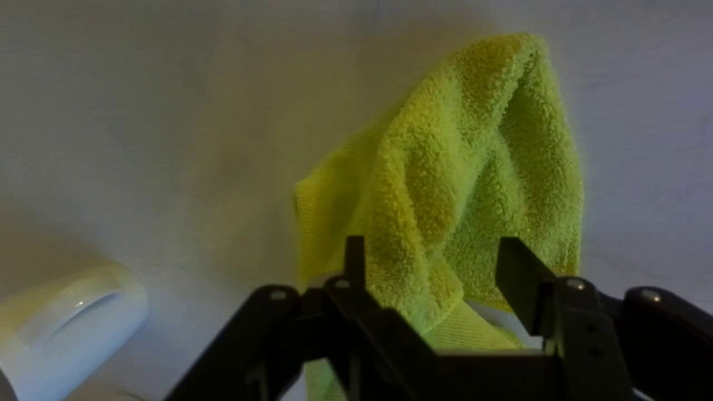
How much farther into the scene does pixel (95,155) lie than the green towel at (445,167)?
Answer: 5.2 in
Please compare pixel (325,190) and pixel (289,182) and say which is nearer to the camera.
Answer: pixel (325,190)
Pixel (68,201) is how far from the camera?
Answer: 12.8 in
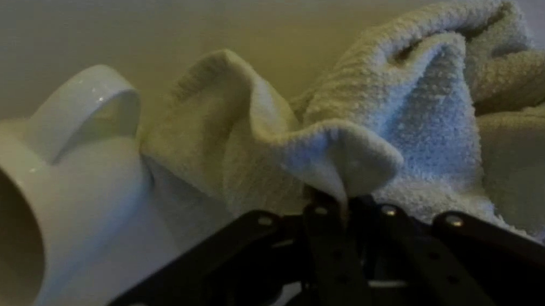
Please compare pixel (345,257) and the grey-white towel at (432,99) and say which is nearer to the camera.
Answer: pixel (345,257)
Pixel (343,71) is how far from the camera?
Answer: 5.9 in
